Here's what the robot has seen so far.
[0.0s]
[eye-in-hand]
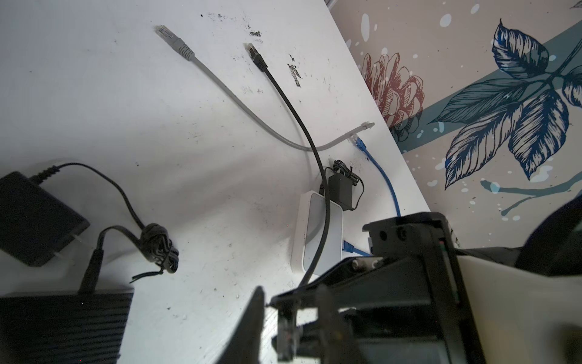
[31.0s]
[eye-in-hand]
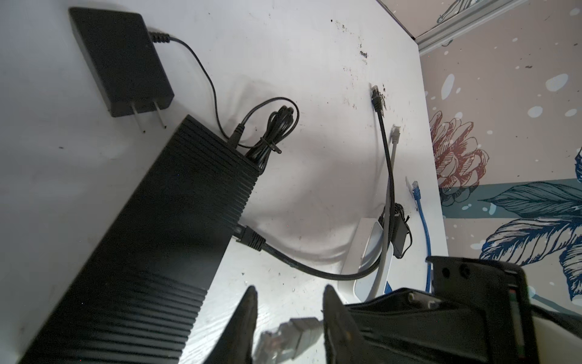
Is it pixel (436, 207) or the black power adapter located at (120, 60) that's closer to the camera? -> black power adapter located at (120, 60)
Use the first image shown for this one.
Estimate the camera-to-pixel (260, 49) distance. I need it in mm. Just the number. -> 352
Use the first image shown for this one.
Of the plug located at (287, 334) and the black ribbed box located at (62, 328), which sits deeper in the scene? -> black ribbed box
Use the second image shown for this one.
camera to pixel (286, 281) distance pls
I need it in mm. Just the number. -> 204
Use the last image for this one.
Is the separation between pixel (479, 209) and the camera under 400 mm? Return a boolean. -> false
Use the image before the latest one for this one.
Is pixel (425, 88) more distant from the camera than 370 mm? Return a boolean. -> true
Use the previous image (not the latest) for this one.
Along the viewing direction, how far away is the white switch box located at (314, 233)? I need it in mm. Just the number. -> 269
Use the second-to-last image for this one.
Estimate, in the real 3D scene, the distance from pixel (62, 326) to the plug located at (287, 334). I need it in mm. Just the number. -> 141
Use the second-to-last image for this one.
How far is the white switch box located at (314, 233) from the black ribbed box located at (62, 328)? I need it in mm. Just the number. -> 224
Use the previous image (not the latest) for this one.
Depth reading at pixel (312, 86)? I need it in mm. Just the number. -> 411
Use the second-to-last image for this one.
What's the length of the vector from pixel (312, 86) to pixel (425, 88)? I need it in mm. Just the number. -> 355
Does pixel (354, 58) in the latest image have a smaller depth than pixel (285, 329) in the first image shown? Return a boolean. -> false
